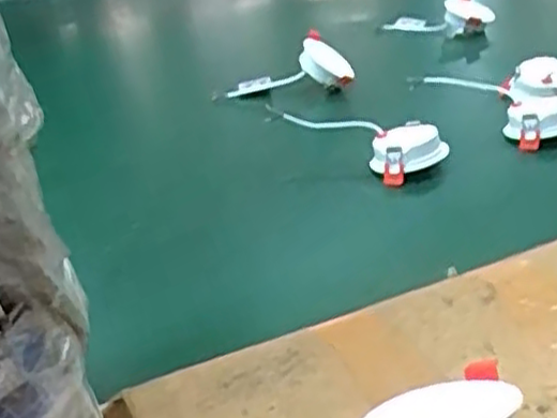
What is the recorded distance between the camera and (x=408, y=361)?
0.43m

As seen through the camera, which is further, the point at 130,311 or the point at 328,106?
the point at 328,106

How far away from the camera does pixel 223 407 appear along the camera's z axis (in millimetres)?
407

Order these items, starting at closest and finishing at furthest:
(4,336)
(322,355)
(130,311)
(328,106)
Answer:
1. (4,336)
2. (322,355)
3. (130,311)
4. (328,106)

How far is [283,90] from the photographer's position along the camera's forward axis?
93.6 cm

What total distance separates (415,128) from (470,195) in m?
0.08

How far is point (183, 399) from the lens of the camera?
1.365 ft

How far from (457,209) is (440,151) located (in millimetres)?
57

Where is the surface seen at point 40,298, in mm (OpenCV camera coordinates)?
(-104, 39, 329)

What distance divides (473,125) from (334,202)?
0.17 m

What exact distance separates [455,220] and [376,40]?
1.598ft

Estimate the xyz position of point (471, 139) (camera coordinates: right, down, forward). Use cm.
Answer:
(18.7, -6.7, 74.1)

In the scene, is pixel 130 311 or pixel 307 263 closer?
pixel 130 311

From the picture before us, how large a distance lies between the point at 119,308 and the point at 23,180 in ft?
0.94

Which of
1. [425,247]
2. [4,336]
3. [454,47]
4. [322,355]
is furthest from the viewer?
[454,47]

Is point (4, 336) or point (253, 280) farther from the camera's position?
point (253, 280)

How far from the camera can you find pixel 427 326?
1.506 feet

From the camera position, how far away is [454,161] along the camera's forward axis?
72.2 centimetres

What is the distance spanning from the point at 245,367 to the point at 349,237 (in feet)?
0.93

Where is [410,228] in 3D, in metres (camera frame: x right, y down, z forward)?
(0.123, 0.018, 0.709)

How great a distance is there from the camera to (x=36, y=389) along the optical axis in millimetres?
333

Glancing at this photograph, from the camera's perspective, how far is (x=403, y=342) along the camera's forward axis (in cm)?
45.1

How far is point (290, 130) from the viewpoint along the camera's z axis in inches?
30.20
